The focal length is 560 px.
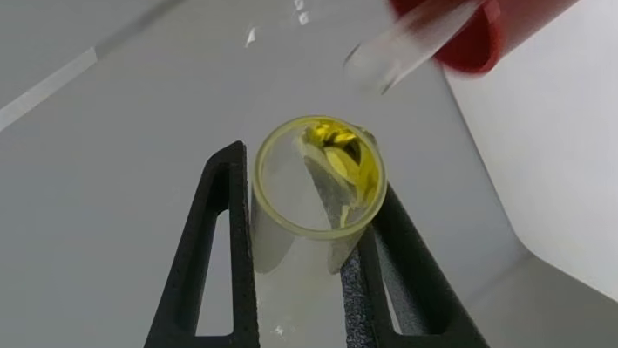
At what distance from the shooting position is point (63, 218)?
41.8 cm

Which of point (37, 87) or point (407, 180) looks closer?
point (37, 87)

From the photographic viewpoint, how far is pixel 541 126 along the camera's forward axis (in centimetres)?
43.3

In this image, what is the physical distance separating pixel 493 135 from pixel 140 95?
0.979 feet

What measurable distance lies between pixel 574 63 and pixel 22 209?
0.391 metres

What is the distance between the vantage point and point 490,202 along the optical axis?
57.7 centimetres

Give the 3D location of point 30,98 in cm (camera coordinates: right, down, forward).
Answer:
(-20.0, -5.4, 38.2)

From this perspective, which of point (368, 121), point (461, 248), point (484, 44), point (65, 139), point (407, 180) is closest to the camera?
point (484, 44)

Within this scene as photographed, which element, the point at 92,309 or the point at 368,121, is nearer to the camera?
the point at 92,309

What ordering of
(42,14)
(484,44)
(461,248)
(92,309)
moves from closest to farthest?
(484,44), (42,14), (92,309), (461,248)

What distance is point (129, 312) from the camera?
463 millimetres

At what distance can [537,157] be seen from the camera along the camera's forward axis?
0.466 m

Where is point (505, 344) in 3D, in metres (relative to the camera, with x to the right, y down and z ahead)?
(0.219, 0.193, 0.660)

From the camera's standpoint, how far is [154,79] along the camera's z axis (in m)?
0.412

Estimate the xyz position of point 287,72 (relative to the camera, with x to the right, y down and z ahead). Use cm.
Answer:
(-1.9, -8.0, 45.1)

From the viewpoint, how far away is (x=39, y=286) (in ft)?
1.399

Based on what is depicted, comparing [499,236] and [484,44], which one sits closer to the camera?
[484,44]

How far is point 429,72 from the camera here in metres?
0.503

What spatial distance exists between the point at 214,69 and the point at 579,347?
56.6 centimetres

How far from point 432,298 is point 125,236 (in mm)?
391

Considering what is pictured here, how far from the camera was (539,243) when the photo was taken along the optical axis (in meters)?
0.560

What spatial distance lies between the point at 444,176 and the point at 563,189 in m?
0.109

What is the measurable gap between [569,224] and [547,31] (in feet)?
0.638
